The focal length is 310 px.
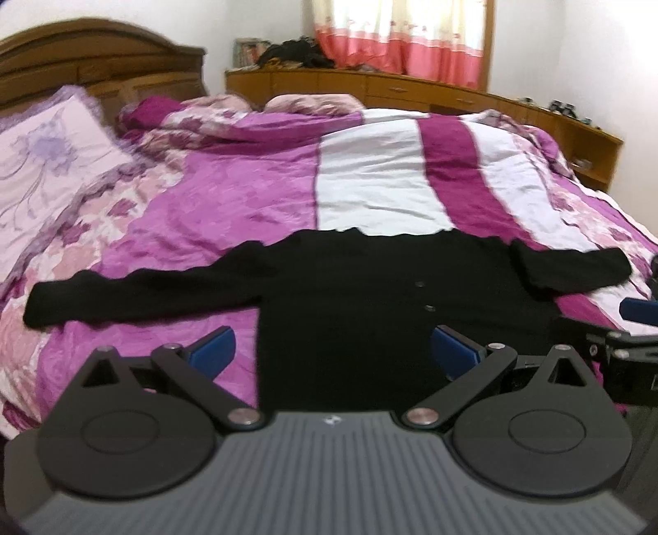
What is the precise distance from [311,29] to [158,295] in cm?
275.1

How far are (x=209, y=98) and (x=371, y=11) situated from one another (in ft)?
6.336

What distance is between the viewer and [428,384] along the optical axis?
285 millimetres

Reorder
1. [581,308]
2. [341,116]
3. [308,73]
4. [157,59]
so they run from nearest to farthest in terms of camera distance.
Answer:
[581,308]
[341,116]
[157,59]
[308,73]

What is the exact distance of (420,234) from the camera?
21.82 inches

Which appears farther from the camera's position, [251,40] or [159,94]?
[251,40]

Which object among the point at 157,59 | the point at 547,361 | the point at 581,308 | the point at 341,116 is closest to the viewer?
the point at 547,361

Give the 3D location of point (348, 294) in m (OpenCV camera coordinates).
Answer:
(0.019, 0.053, 0.391)

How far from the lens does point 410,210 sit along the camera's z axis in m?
0.641

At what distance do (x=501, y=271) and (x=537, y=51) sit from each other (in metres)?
3.078

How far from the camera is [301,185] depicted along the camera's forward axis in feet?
2.372

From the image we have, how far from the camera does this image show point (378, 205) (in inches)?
25.75

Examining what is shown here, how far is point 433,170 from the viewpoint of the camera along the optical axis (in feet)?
2.561

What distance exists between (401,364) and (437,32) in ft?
9.293

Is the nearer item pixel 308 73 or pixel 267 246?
pixel 267 246

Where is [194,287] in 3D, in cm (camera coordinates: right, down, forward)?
(-18.9, 4.6, 38.1)

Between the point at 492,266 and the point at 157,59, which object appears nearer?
the point at 492,266

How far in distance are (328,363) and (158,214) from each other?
19.21 inches

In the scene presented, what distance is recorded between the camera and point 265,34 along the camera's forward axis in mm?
2233

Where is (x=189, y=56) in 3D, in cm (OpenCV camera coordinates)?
(-92.0, -125.1, 148.5)

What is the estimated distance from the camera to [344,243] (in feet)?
1.685

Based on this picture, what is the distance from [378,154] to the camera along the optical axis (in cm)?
80.9

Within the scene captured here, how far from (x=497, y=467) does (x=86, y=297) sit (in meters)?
0.471
